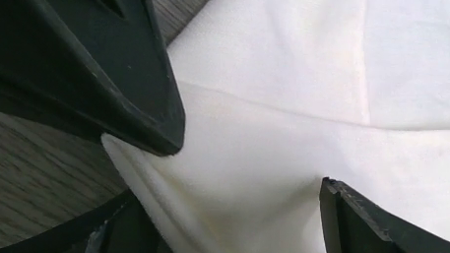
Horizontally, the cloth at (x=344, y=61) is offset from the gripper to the right.
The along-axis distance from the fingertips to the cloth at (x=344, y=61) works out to 8 centimeters.
